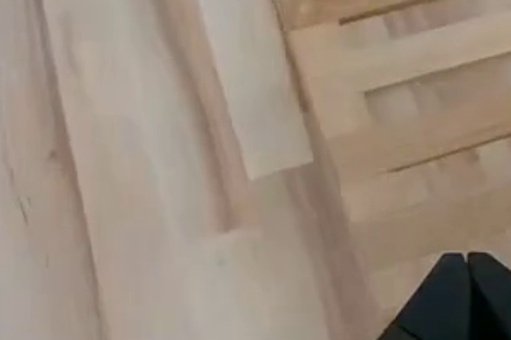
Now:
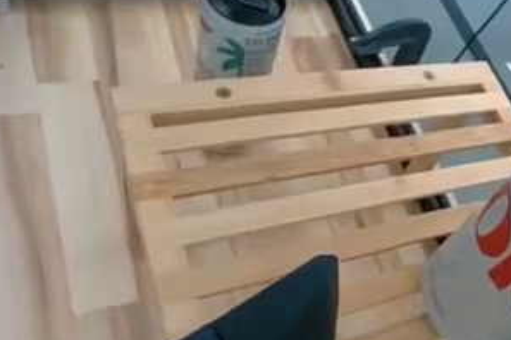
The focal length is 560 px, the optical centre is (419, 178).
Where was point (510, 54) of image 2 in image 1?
out of view
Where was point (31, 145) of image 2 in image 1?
out of view
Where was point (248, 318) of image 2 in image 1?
on the gripper
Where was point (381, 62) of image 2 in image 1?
out of view
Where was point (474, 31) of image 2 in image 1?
out of view
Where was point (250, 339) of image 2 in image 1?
on the gripper
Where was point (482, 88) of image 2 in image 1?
out of view
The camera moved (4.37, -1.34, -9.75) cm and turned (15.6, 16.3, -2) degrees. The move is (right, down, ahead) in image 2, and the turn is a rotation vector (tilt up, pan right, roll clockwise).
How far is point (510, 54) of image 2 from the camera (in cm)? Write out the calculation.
Same point in image 1: out of view, so can't triangulate
Estimated depth: about 215.5 cm
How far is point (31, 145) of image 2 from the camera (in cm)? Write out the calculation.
Same point in image 1: out of view, so can't triangulate
Estimated depth: about 42.9 cm
